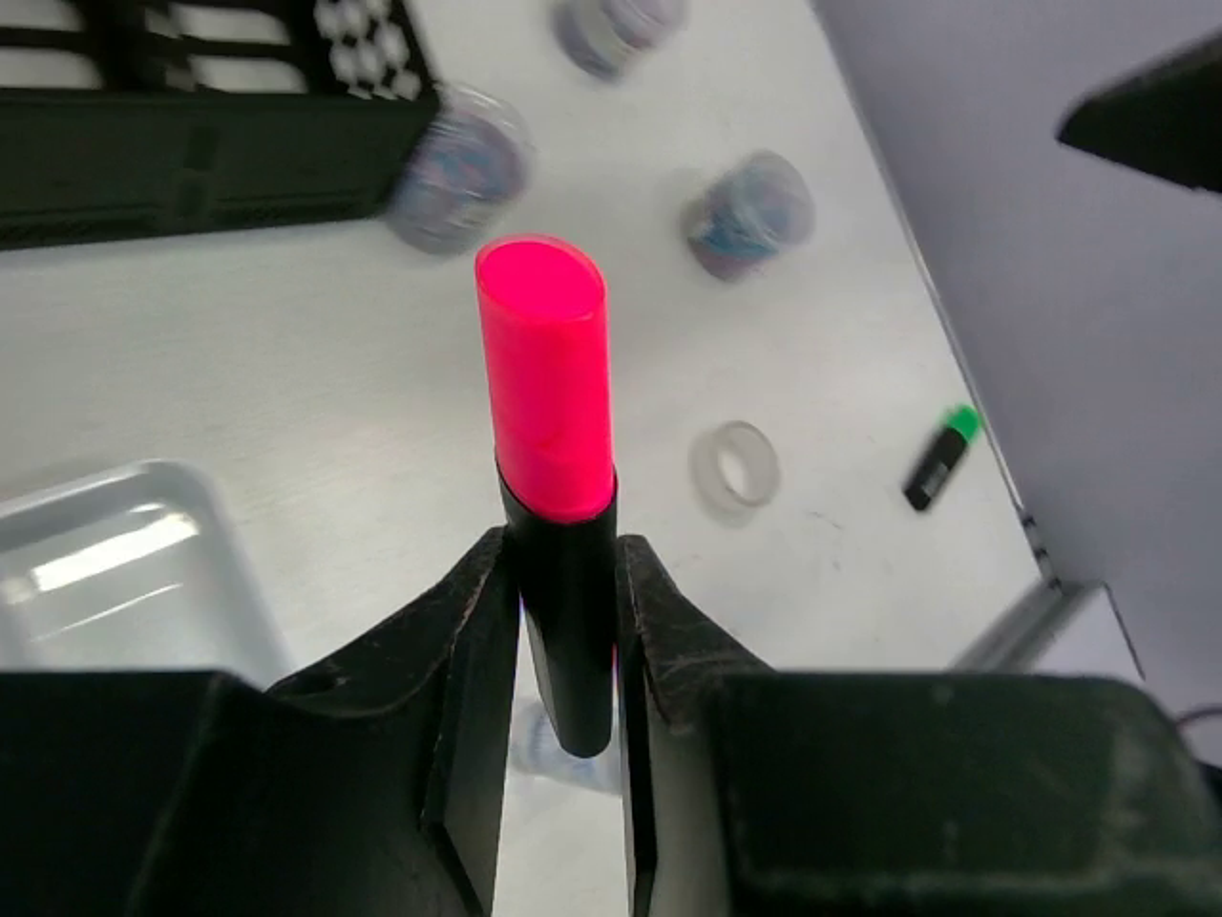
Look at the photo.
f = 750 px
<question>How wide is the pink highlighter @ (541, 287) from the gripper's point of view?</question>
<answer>Roughly 17 millimeters</answer>
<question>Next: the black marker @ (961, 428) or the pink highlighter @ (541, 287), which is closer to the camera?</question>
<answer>The pink highlighter</answer>
